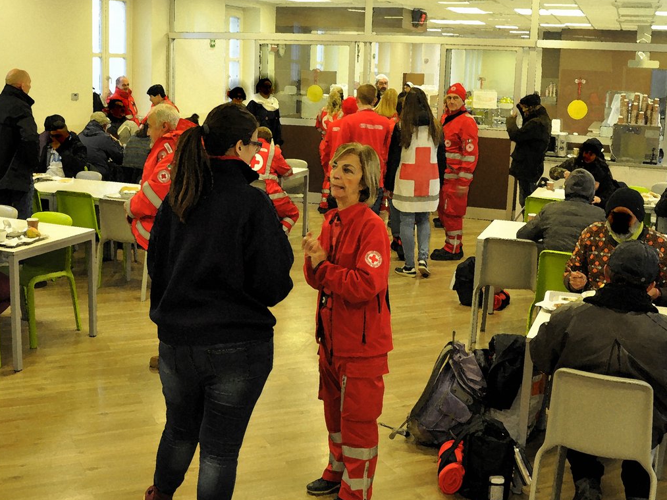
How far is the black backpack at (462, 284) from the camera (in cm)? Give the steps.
Edge pixels: (469, 256), (465, 306)
Actual size ≈ 38.6 cm
Size in pixels = sqrt((469 - 465)^2 + (306 - 256)^2) = 50 px
Focal length ≈ 810 px
Distance = focal length * actual size / size in pixels = 810 * 38.6 / 50 = 625.3 cm
